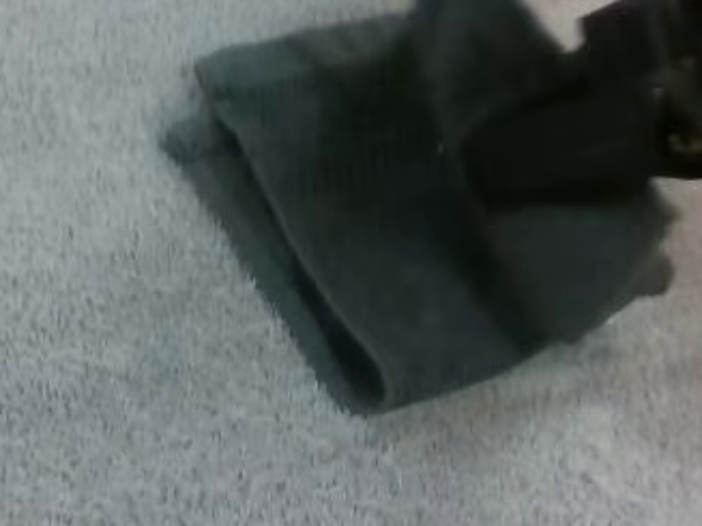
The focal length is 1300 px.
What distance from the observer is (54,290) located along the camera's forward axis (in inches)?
14.43

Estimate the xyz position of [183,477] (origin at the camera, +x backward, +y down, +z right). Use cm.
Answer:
(-36.1, 6.0, -4.7)

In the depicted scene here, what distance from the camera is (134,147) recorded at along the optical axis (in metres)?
0.40

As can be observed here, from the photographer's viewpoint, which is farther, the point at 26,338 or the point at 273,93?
the point at 273,93

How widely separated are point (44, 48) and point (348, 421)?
5.82 inches

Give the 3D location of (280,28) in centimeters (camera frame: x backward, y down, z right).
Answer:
(-45.8, -8.1, -2.5)

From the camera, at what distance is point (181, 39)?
43.3cm

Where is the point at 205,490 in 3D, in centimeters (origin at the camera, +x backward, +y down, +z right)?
(-36.3, 6.4, -4.1)

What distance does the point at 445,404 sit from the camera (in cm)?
42.2

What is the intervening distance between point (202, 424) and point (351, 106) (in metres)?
0.14

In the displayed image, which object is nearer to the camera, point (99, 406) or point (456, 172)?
point (99, 406)

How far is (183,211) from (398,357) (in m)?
0.08

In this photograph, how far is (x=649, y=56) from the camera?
1.178 ft

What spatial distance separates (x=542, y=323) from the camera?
44.5cm

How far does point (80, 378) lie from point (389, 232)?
12.5cm

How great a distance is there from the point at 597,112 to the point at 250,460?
14.0cm

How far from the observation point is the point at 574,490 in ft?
1.43

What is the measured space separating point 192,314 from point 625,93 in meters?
0.14

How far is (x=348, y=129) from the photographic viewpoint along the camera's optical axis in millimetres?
448

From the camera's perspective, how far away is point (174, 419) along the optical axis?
368 mm

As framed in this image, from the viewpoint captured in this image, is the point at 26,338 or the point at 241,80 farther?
the point at 241,80
